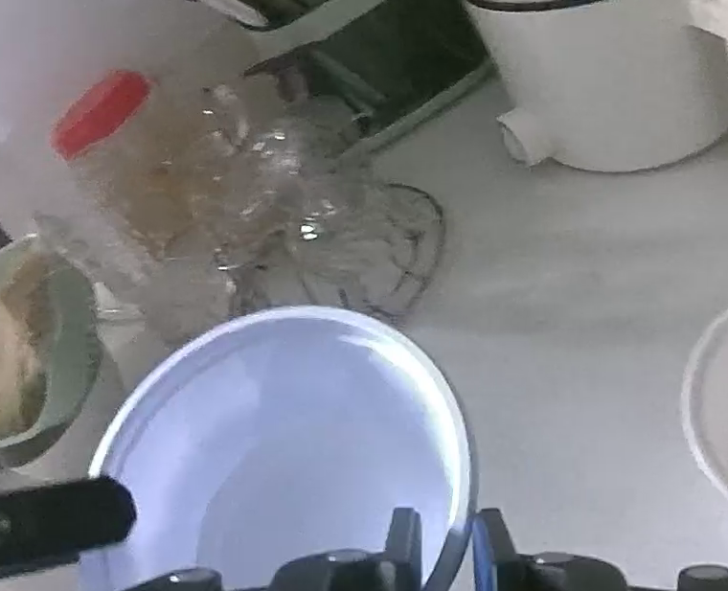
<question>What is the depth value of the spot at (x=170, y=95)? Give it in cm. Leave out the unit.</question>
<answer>53.6</answer>
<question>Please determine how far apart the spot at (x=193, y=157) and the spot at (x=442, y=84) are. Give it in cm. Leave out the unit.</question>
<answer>21.6</answer>
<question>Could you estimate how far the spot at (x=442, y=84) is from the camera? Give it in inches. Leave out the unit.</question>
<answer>22.0</answer>
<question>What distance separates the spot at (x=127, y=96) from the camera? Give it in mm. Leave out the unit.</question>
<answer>516</answer>
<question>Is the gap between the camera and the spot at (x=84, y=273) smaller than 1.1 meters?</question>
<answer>Yes</answer>
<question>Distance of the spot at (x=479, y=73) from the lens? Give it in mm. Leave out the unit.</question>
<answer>562</answer>
